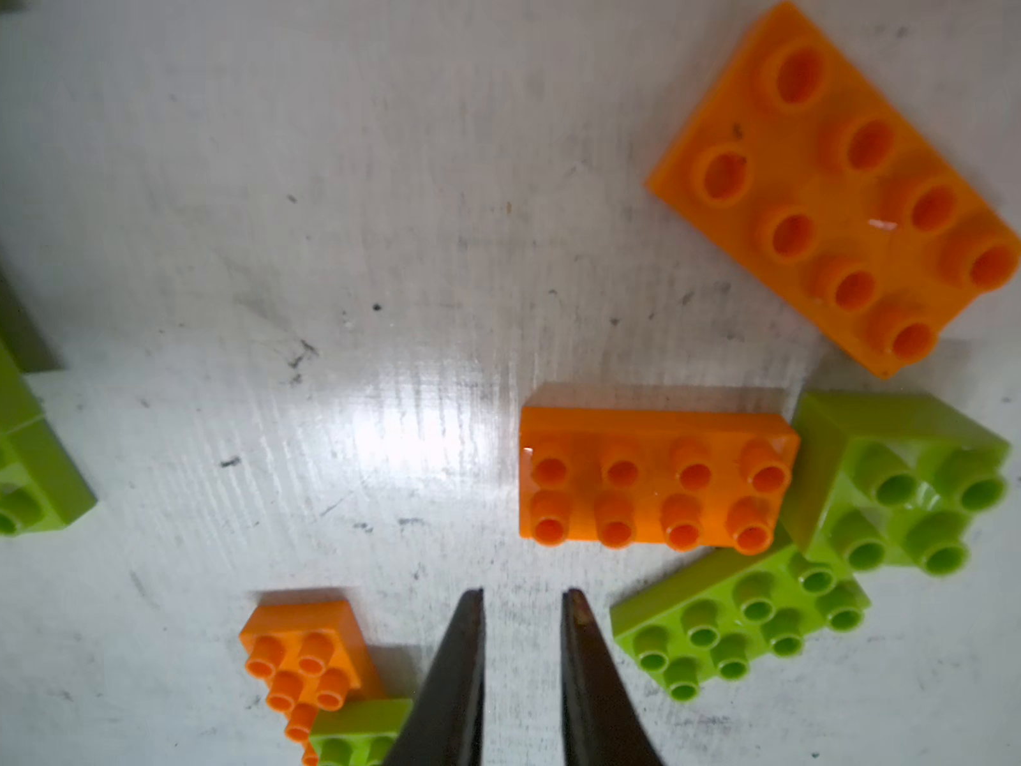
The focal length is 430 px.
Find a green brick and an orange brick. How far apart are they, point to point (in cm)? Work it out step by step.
Green brick: at (897, 469), depth: about 8.4 cm
Orange brick: at (799, 171), depth: about 7.7 cm
Offset in the image plane: about 5.6 cm
Depth offset = 8.4 - 7.7 = 0.7 cm
Total distance = sqrt(offset in the image plane^2 + depth offset^2) = sqrt(5.6^2 + 0.7^2) = 5.6 cm
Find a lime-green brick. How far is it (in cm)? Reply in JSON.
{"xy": [353, 738], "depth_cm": 13.5}
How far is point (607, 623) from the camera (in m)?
0.143
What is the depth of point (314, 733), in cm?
13.6
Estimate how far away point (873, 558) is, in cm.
9.4
